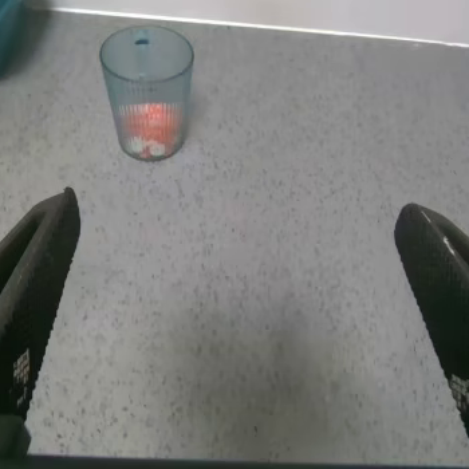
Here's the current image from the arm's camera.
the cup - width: 7.4 centimeters
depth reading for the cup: 37.6 centimeters
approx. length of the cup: 12.9 centimeters
